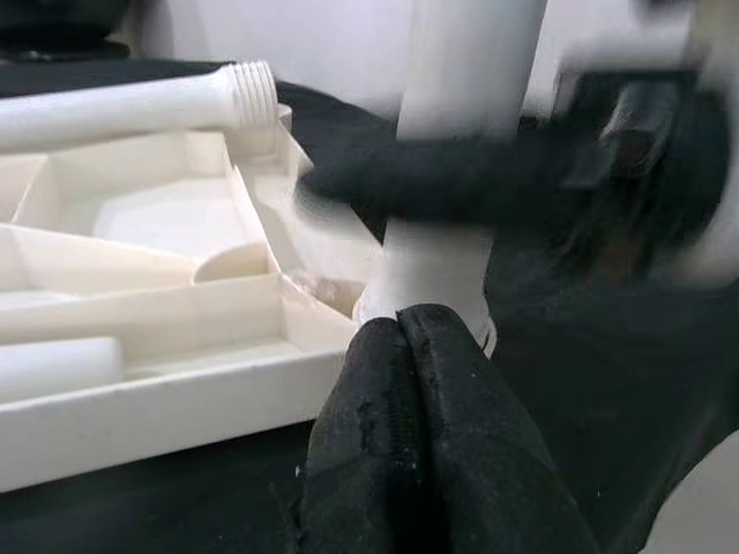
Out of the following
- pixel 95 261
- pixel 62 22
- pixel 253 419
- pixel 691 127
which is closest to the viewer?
pixel 691 127

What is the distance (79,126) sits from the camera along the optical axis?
333mm

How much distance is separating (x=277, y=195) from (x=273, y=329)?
0.167m

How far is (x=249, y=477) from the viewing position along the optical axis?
0.155 meters

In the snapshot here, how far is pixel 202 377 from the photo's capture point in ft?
0.477

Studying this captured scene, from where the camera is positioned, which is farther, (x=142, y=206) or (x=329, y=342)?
(x=142, y=206)

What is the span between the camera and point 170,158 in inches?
13.93

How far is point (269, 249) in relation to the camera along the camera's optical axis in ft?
0.691

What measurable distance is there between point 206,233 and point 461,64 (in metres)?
0.228

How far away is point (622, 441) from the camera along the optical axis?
0.189 metres

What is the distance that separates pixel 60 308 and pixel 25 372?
0.087 ft

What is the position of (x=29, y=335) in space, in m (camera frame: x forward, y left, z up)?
(0.168, 0.125, -0.020)

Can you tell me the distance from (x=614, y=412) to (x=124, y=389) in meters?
0.188

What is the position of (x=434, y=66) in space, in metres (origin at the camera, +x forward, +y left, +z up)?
(0.120, -0.015, 0.054)

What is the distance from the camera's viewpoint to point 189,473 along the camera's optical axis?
15.6 centimetres

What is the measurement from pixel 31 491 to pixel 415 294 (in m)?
0.133

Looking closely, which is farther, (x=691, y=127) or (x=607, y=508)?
(x=607, y=508)

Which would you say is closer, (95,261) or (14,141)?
(95,261)

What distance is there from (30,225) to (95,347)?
126 mm

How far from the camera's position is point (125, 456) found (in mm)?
149

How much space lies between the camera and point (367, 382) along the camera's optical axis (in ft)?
0.222

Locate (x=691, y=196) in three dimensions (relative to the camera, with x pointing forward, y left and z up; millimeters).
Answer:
(105, -70, 19)

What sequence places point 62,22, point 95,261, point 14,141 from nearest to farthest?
point 95,261, point 14,141, point 62,22
